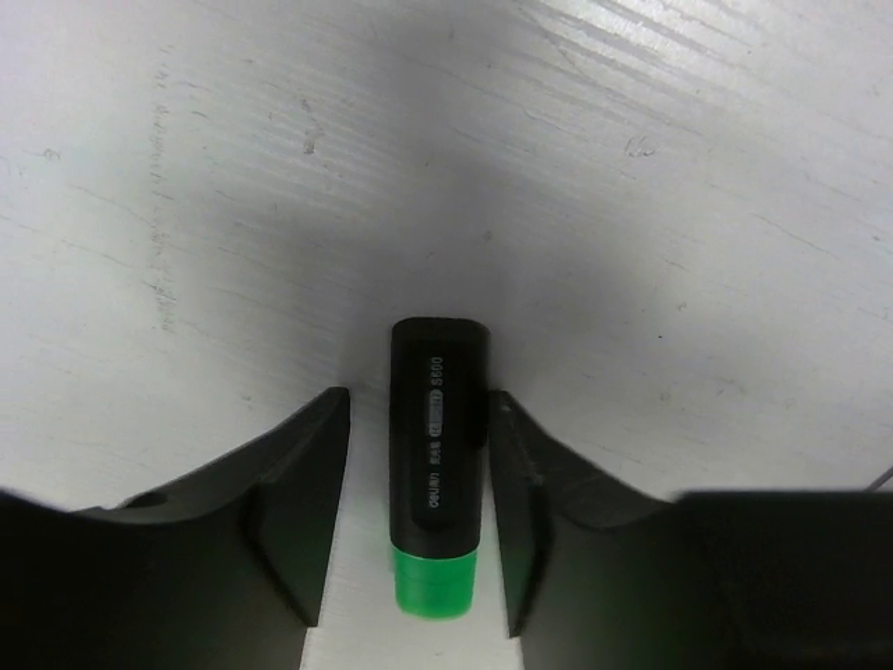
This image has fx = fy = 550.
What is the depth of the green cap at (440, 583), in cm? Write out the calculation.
Physical size ≈ 2.3 cm
Edge pixels: (395, 582), (472, 585)
Apparent size = √((472 - 395)² + (585 - 582)²) = 77 px
Depth = focal length × physical size / apparent size = 550 × 2.3 / 77 = 16.4 cm
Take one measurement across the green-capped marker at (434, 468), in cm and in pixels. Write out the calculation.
Physical size ≈ 2.4 cm
Edge pixels: (391, 468), (480, 468)
Apparent size = 480 - 391 = 89 px
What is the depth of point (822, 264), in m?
0.124
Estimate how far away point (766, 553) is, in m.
0.031
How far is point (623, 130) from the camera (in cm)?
11.1
